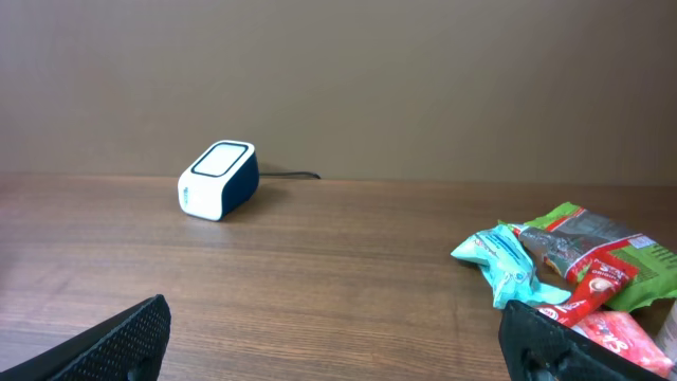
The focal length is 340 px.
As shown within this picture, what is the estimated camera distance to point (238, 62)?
1.862ft

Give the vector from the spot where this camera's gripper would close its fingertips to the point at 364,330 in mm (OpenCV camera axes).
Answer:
(27, 98, 226)

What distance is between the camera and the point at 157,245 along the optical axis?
0.47 m

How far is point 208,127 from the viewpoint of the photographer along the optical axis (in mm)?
628

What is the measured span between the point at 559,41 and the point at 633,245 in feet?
0.99

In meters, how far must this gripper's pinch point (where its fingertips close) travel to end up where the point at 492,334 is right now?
0.28

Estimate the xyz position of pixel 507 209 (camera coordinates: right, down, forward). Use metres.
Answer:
(0.259, 0.030, 0.515)

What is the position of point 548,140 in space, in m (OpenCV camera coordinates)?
(0.349, -0.080, 0.557)

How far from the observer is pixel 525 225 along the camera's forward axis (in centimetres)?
41.8

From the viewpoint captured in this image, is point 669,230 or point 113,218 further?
point 113,218

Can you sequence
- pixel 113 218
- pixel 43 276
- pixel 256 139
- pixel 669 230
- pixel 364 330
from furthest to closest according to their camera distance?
1. pixel 256 139
2. pixel 113 218
3. pixel 669 230
4. pixel 43 276
5. pixel 364 330

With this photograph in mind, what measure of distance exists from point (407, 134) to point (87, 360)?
1.843 feet

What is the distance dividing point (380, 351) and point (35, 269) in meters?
0.44

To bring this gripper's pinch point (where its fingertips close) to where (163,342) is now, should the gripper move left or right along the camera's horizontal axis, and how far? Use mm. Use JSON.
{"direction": "left", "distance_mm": 46}

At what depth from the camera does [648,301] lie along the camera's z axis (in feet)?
1.01

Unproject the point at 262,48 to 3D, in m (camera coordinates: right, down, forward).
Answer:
(-0.117, -0.227, 0.552)

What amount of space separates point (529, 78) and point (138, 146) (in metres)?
0.70

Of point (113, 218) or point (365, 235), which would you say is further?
point (113, 218)

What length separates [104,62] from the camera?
0.60 meters

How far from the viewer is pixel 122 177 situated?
0.69 m

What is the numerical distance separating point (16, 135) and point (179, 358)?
694mm

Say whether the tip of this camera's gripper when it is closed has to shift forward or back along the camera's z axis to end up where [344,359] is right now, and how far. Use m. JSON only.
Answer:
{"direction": "forward", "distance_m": 0.199}

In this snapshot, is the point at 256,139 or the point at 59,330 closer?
the point at 59,330

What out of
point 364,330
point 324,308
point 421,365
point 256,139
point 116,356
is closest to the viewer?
point 116,356

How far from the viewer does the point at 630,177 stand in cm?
56.7

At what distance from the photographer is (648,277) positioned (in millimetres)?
325

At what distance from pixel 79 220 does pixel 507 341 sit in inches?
25.01
